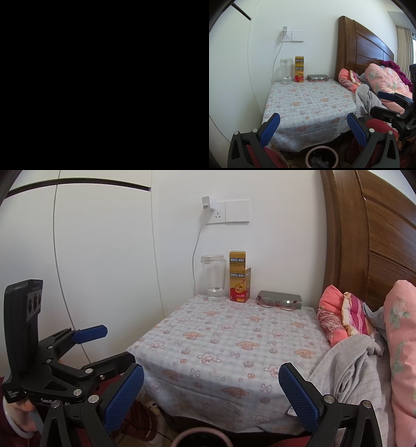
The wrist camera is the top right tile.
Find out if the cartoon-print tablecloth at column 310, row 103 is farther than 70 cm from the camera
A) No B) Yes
A
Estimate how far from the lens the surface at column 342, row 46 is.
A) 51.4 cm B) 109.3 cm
A
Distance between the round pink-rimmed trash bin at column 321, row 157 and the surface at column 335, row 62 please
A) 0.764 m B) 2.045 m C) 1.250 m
A
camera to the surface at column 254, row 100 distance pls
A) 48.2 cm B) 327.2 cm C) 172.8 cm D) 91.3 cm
A
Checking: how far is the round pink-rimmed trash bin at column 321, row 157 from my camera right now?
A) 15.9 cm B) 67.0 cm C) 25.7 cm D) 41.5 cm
D
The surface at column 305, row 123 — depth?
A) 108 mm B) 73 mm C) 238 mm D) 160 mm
C
